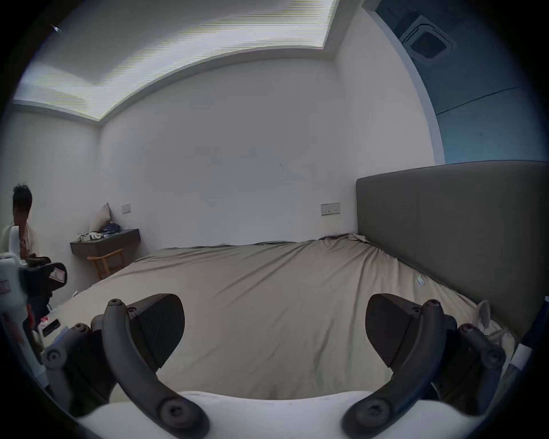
Looking at this photo, what's the depth of the surface at (205,296) (millimeters)?
642
Can you tell how far the surface at (316,329) is from the camera (millimeters)?
419
What's the depth to the surface at (367,179) (millimeters)?
1081
Estimate the distance between the camera and the surface at (242,191). In millimeters, please.
1341
Need depth of the surface at (281,102) from the camera. In millimeters, please.
1209
How much distance separates the camera from the surface at (198,256) (millimeters)?
1159
Not the pixel distance, the real one: how far is the surface at (266,166) from the surface at (316,329) (millimeters)?
1199
